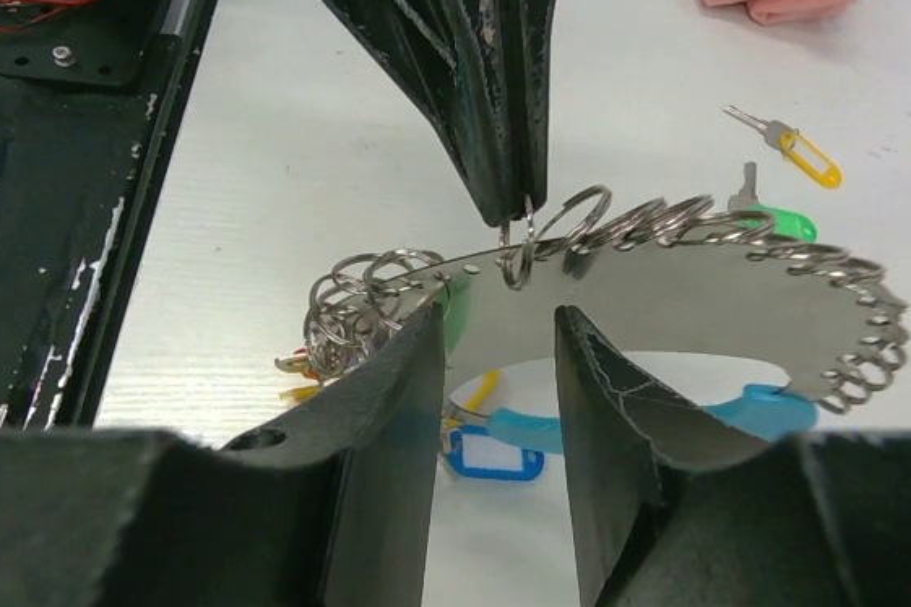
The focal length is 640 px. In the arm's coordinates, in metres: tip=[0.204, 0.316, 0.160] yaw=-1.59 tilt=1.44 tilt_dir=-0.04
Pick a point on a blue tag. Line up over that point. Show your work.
Blue tag: at (478, 455)
Going straight down, the gripper lands at: (480, 355)
Error right in the picture ≈ 0.022 m
Error up in the picture ≈ 0.003 m
Picture right, in the arm's axes = (cos(yaw), sin(yaw)) = (cos(-1.59), sin(-1.59)) = (-0.019, -1.000)
Picture up, in the arm's axes = (-sin(yaw), cos(yaw)) = (1.000, -0.019)
Move = error right · picture right + error up · picture up = 0.022 · (-0.019, -1.000) + 0.003 · (1.000, -0.019) = (0.003, -0.022) m
Target = tip + move = (0.204, 0.316) + (0.003, -0.022) = (0.207, 0.294) m
Distance to move = √(0.003² + (-0.022)²) = 0.022 m
Lined up already (within 0.02 m)? 0.022 ≥ 0.02, so no
